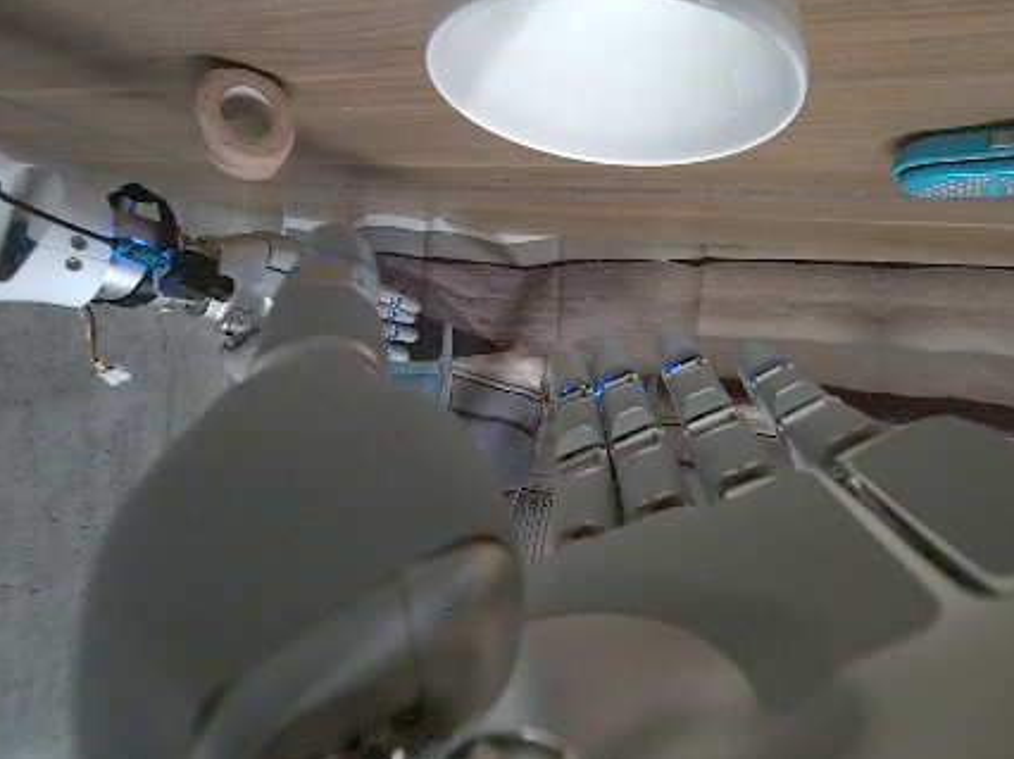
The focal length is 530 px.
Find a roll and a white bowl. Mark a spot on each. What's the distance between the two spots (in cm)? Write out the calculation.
Roll: pixel (246, 124), depth ≈ 39.3 cm
White bowl: pixel (617, 41), depth ≈ 23.1 cm
Offset across the image ≈ 26.5 cm
Depth offset = 39.3 − 23.1 = 16.2 cm
Straight-line distance = √(offset across the image² + depth offset²) = √(26.5² + 16.2²) = 31.1 cm
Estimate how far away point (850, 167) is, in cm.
42.1
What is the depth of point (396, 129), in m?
0.454
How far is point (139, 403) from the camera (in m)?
0.856
